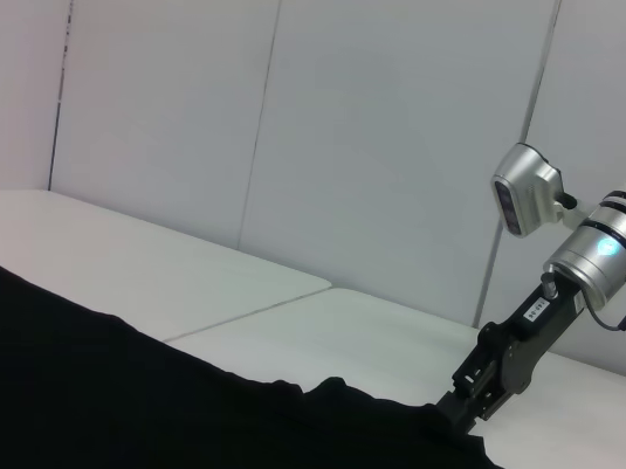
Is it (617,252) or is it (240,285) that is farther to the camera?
(240,285)

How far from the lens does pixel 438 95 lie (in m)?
0.889

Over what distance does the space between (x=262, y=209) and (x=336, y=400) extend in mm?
489

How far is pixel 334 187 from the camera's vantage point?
3.181ft

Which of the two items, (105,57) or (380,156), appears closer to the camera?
(380,156)

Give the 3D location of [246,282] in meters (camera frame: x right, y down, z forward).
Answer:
(-0.084, 0.060, 0.896)

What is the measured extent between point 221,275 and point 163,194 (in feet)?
0.830

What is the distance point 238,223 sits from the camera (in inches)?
41.22

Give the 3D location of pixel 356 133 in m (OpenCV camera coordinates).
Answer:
(0.057, -0.134, 0.946)

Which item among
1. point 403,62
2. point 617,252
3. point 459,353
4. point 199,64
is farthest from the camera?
point 199,64

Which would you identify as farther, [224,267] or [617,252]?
[224,267]

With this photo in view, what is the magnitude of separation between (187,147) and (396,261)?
0.365 metres

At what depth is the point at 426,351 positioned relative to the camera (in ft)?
2.534

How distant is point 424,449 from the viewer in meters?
0.519

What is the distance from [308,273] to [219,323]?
286 millimetres

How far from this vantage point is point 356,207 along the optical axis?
958mm

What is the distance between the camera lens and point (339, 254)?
97.7 centimetres

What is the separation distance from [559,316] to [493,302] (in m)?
0.330

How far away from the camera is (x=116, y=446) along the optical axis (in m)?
0.459

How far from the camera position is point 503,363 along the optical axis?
0.552m

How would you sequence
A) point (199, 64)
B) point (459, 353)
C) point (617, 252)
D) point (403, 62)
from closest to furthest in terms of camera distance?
point (617, 252)
point (459, 353)
point (403, 62)
point (199, 64)

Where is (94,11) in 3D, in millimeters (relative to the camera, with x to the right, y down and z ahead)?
(-337, -345, 1119)

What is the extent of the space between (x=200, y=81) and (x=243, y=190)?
0.172m
